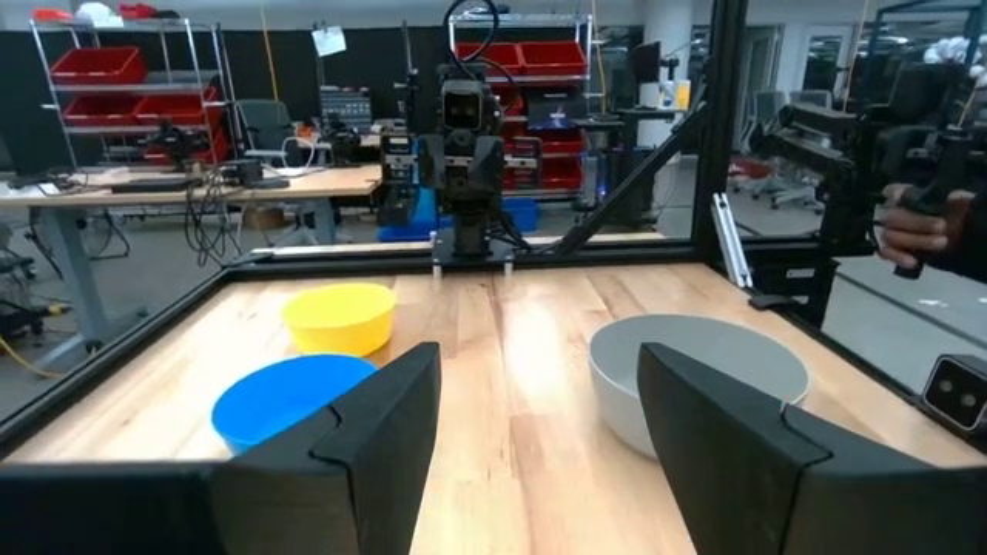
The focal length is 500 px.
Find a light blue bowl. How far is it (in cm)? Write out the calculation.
Pixel: (269, 401)
Endpoints: (217, 429), (349, 356)
Size in pixels = √((349 − 217)² + (429 − 356)²) = 151 px
True size ≈ 10.9 cm
Depth = focal length × true size / size in pixels = 500 × 10.9 / 151 = 36.1 cm
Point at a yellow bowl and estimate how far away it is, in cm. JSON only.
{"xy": [327, 330], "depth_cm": 50.0}
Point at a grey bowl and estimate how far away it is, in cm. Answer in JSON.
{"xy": [720, 344], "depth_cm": 43.1}
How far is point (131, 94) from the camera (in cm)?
449.7
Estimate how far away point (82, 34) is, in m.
4.472
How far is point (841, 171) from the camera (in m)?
0.758
